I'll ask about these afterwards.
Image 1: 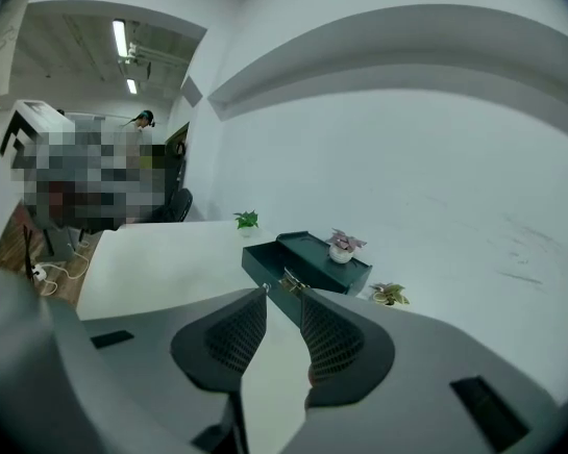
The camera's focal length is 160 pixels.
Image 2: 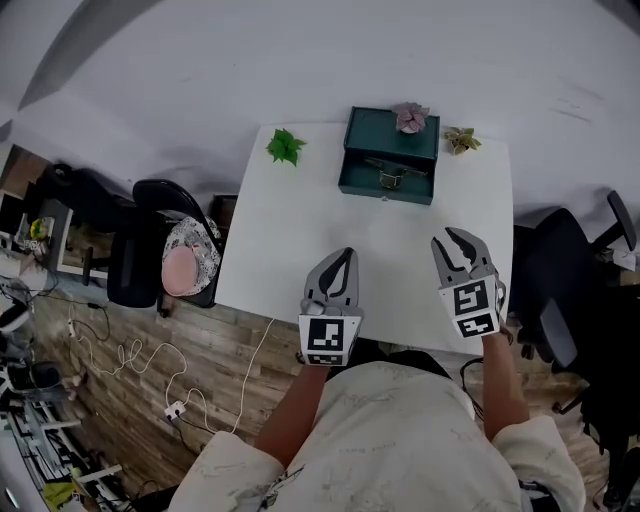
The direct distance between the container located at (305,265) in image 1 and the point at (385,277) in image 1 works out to 22.7 centimeters.
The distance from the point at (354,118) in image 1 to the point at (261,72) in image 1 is 55.3 centimeters.
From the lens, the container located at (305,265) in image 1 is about 39.5 centimeters away.
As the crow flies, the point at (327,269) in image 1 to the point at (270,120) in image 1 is 70.2 centimeters.
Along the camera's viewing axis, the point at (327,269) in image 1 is 36.7 centimeters out.
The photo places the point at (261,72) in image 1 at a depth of 54.8 centimeters.
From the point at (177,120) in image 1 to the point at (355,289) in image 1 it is 365.5 centimeters.
